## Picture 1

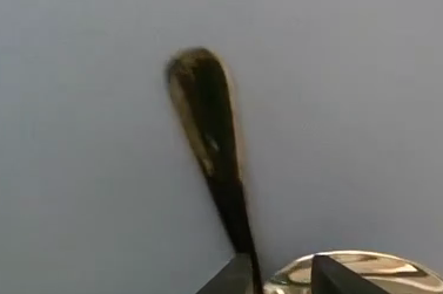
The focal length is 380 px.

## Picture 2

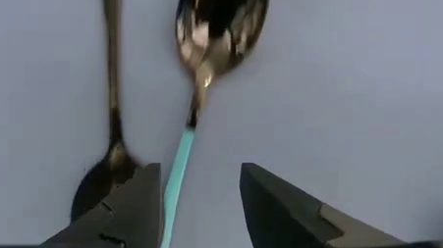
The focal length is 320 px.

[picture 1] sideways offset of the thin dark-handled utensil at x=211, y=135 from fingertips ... left 21 millimeters
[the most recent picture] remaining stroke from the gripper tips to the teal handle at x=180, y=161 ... 29 millimeters
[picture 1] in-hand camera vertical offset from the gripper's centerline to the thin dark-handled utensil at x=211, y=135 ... up 36 millimeters
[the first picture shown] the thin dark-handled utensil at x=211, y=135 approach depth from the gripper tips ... 15 millimeters
